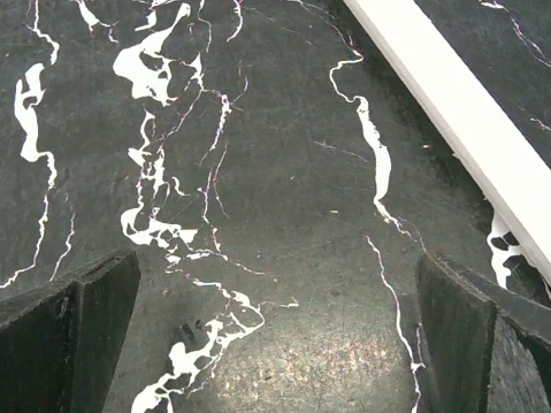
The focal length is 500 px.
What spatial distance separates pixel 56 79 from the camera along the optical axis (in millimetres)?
230

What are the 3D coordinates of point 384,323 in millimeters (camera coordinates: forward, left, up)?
(172, -38, -41)

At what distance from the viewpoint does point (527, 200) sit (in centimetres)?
17.4

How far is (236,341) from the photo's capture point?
175 mm

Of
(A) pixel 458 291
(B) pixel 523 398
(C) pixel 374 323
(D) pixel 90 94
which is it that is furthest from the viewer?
(D) pixel 90 94

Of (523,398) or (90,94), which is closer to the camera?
(523,398)

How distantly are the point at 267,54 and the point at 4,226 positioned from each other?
131 millimetres

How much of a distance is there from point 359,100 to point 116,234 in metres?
0.113

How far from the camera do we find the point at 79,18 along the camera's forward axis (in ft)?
0.803

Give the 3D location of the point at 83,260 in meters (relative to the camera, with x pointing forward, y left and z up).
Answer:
(0.193, 0.073, -0.020)

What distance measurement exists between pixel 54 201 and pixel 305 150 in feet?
0.339

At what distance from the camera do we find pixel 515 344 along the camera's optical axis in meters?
0.082

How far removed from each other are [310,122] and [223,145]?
0.037m

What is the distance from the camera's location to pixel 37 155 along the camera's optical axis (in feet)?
0.704

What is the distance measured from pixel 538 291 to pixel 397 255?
50 millimetres

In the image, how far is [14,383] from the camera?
8.7cm

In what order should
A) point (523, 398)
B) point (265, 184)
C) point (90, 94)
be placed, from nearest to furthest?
1. point (523, 398)
2. point (265, 184)
3. point (90, 94)

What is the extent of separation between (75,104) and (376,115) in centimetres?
13.2

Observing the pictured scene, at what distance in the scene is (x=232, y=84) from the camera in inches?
8.65

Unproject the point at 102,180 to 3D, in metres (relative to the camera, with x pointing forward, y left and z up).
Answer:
(0.206, 0.070, 0.011)

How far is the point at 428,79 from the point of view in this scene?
7.81 inches

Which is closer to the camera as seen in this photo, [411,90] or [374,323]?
[374,323]
